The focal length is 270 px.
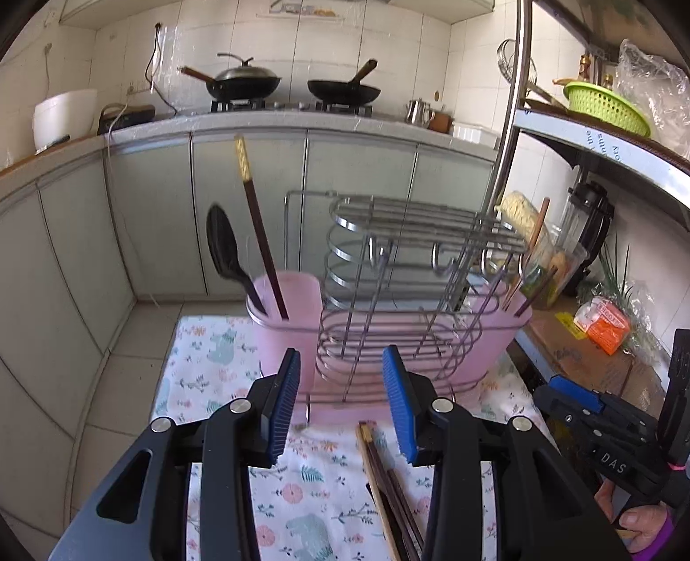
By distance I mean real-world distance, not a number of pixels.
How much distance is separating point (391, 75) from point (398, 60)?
0.104m

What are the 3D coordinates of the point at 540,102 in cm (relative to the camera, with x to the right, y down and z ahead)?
(37.6, -34.2, 33.8)

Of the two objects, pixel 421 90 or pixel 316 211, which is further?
pixel 421 90

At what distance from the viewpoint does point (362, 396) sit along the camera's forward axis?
0.283 meters

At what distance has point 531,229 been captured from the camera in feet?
1.576

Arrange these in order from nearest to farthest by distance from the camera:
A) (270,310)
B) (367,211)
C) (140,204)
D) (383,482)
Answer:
1. (367,211)
2. (270,310)
3. (383,482)
4. (140,204)

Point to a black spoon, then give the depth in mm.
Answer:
(225, 252), 164 mm

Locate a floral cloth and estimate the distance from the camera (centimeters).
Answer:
(216, 360), 32.6 centimeters

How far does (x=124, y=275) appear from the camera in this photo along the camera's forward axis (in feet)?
2.910

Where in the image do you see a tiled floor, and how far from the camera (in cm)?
[118,373], 70.3 cm

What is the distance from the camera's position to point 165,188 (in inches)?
30.46

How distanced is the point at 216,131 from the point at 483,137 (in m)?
0.974

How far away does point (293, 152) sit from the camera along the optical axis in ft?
2.694

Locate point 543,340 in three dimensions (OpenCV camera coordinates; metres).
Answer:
(0.368, 0.109, 0.403)

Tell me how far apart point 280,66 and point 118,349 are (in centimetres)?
148.3

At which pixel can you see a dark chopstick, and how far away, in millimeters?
(255,222), 203 millimeters

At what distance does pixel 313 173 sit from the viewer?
34.58 inches

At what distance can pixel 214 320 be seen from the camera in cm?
38.2

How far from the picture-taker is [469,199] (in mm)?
1037

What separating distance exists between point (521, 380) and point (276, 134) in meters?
0.905

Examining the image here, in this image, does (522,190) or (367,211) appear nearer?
(367,211)

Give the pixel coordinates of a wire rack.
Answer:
[402, 276]
